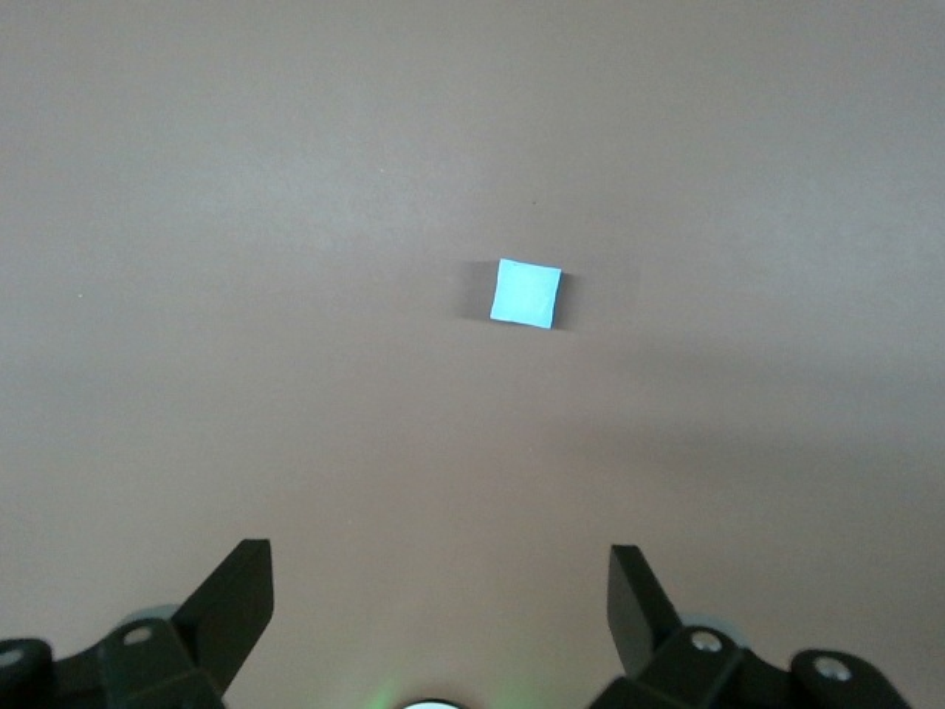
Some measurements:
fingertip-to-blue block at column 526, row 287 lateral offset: 0.06 m right
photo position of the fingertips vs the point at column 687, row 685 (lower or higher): higher
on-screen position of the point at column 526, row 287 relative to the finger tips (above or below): above
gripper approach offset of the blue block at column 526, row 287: 0.41 m
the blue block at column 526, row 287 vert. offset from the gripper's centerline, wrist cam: 0.10 m up
